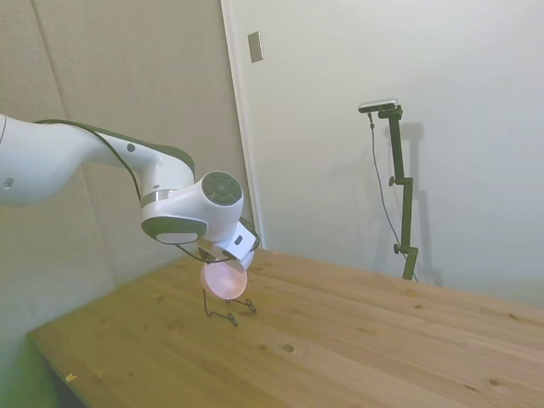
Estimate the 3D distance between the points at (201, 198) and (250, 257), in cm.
21.8
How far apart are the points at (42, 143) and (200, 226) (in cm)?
25.3
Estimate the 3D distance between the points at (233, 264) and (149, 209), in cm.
25.2
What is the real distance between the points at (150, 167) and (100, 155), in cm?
8.4
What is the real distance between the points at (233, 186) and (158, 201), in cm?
12.7
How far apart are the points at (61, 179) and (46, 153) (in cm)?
3.8
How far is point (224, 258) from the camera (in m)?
0.739
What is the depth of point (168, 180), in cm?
57.9
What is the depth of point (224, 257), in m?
0.732
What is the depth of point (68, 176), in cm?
44.7
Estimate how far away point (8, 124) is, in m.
0.406
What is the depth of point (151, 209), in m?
0.553
